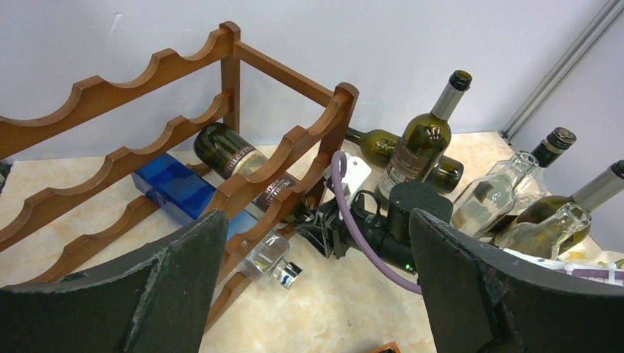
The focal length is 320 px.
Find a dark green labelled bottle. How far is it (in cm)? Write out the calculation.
Position in the image: (425, 139)
Endpoints: (406, 126), (444, 150)
Span in pixels = sqrt((444 - 406)^2 + (150 - 126)^2) = 45 px
Actual span: about 7.2 cm
Distance = focal length * actual span / span in pixels = 320 * 7.2 / 45 = 51.2 cm
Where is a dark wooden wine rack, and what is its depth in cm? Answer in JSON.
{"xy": [98, 95], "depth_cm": 34.4}
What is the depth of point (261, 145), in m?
0.708
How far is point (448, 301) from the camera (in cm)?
10.5
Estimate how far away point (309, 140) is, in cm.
36.8
